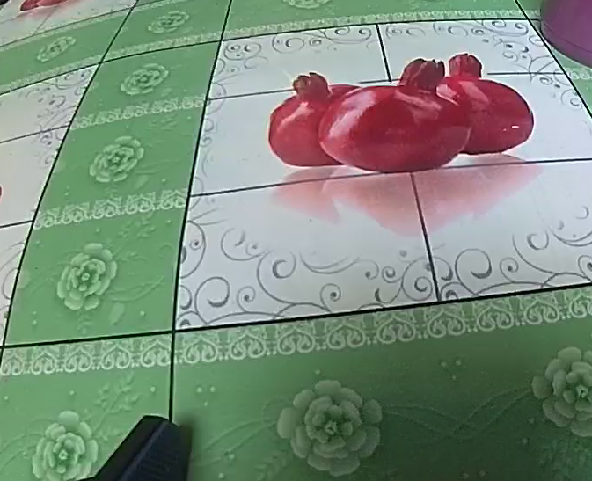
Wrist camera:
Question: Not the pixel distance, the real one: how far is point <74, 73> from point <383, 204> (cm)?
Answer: 16.8 cm

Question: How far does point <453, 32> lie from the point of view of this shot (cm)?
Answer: 20.7 cm

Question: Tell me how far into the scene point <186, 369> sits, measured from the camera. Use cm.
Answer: 12.8 cm

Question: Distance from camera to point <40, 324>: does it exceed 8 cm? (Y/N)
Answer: Y

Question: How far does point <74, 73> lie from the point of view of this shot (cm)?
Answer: 23.2 cm

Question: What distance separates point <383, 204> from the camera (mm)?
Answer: 151 mm

